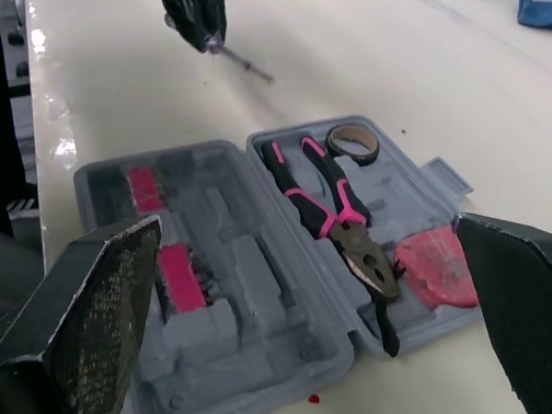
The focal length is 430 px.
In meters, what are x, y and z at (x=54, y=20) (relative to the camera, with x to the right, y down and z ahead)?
(-0.270, -0.227, 0.513)

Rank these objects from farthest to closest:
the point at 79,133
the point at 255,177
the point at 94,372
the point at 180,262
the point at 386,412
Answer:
the point at 79,133, the point at 255,177, the point at 180,262, the point at 386,412, the point at 94,372

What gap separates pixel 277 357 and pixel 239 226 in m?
0.09

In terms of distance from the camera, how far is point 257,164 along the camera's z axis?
0.32 meters

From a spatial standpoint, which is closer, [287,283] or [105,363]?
[105,363]

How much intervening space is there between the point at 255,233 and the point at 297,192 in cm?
4.3

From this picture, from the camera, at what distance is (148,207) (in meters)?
0.28

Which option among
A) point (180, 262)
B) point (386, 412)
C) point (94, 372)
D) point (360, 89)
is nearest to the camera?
point (94, 372)

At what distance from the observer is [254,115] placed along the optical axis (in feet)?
1.31

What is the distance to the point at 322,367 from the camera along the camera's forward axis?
22.0 cm

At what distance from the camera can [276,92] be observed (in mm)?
430

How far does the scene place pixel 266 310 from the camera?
0.800 feet

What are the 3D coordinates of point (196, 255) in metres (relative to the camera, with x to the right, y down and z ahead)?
(-0.050, 0.030, 0.268)

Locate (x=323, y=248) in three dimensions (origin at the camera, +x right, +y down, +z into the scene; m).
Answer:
(0.030, 0.026, 0.274)

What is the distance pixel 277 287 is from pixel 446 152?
0.22 m

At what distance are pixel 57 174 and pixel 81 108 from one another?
92 millimetres

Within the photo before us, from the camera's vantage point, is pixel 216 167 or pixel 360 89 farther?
pixel 360 89

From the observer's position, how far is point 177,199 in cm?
30.2

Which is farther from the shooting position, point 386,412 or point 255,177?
point 255,177

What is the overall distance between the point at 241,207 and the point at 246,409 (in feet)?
0.45

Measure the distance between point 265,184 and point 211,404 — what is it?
0.15 meters

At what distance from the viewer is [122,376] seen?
0.08 metres

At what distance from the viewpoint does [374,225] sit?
0.30 meters
